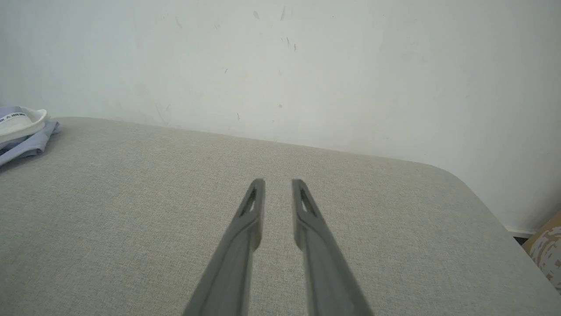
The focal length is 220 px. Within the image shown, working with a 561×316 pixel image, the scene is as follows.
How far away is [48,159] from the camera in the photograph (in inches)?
14.61

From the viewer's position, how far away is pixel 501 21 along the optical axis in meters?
0.421

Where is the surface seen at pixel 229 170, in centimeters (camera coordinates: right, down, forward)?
(-9.3, -0.8, 38.9)

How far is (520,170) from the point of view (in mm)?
581

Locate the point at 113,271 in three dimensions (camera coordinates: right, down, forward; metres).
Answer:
(-0.184, 0.106, 0.229)

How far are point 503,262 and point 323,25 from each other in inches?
21.26

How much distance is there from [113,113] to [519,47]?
1122 millimetres

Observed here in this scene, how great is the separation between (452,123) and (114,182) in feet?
2.464

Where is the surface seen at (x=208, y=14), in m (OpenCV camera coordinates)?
(-0.173, -0.382, 0.504)

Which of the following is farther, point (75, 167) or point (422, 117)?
point (422, 117)

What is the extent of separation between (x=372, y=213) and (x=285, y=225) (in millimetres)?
141

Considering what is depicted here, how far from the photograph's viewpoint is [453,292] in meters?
0.240

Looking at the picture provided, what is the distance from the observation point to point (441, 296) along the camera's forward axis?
23.5cm

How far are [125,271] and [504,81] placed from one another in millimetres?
804

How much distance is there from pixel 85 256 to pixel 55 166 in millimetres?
227

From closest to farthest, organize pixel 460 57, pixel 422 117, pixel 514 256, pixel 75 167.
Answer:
pixel 514 256, pixel 75 167, pixel 460 57, pixel 422 117

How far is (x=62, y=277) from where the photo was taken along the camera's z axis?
22.0 cm

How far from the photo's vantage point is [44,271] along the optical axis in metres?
0.222

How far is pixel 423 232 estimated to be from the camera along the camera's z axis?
0.309 metres

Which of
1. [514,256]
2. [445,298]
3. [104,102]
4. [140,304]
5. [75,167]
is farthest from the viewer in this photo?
[104,102]

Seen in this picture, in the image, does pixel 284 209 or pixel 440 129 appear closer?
pixel 284 209

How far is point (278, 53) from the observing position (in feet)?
1.726

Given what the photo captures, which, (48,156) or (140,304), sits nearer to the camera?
(140,304)
